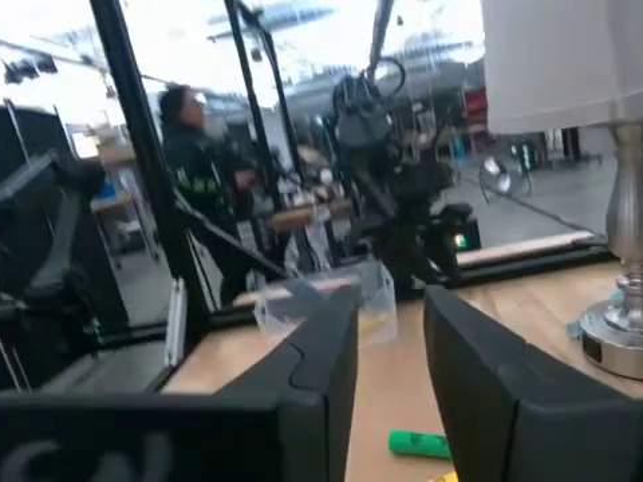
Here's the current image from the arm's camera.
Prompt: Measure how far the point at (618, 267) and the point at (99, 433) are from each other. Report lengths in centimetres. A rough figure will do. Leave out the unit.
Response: 81

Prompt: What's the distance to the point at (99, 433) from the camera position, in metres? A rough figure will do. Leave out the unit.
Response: 0.04

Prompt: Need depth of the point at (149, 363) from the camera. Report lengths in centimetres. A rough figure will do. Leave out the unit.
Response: 76

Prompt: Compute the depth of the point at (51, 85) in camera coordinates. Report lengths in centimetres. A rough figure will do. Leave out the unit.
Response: 423

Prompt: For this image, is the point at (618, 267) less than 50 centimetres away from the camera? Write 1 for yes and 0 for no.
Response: 0

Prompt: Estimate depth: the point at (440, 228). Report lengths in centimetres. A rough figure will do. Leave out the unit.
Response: 53

